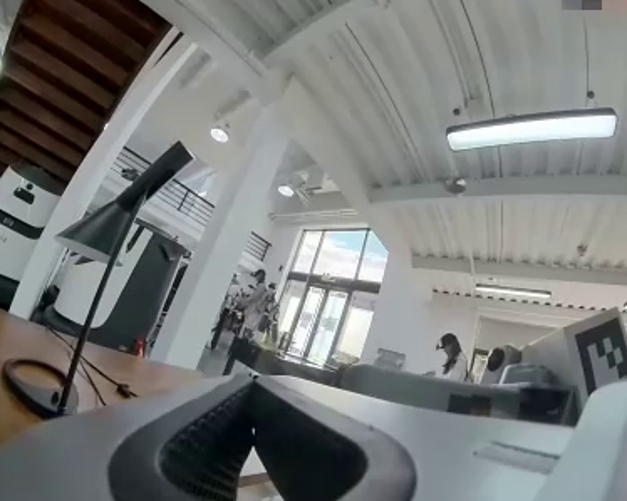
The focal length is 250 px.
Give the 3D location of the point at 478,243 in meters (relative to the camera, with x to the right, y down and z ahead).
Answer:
(2.345, -0.098, 3.450)

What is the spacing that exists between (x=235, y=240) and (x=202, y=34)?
1517 millimetres

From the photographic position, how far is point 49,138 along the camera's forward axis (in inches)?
63.01

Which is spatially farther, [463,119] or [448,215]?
[448,215]

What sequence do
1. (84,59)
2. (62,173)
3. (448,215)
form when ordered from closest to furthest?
(84,59) → (62,173) → (448,215)

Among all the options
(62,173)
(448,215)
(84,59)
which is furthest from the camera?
(448,215)

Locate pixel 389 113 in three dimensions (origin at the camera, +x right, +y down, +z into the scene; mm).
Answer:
(683, -1151, 2037)

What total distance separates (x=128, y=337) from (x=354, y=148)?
2643 millimetres

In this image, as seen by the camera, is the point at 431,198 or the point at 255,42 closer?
the point at 255,42

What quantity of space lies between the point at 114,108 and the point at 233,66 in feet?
4.02

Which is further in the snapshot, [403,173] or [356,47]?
[403,173]

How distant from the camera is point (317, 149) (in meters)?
2.31

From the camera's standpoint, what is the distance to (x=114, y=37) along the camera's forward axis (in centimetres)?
125.5

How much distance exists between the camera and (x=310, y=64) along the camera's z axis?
5.846 ft

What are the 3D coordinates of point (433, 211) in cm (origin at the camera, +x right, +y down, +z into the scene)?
(152.5, -48.1, 318.7)

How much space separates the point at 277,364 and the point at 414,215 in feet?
8.90

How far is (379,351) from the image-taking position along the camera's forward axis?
594.4 centimetres

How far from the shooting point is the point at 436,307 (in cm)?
571.2

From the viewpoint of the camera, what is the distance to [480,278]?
391.3 centimetres

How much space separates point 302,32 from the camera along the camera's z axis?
135.6cm

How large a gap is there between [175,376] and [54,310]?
1232 millimetres

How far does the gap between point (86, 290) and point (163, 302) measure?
0.54 metres

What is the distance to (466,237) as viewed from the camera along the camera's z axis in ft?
11.21
